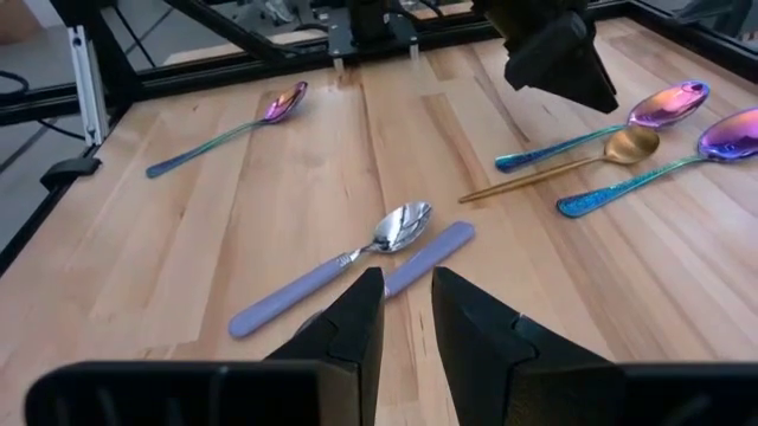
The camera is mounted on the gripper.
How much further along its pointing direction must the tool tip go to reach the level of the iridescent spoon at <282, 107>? 374 mm
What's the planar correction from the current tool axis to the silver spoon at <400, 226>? right 7 mm; down 53 mm
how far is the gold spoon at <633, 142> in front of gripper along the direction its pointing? 229 mm
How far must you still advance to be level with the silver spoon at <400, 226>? 170 mm
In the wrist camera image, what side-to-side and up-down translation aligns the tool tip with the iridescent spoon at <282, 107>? left 123 mm; up 16 mm
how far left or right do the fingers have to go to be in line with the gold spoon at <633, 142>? right 207 mm
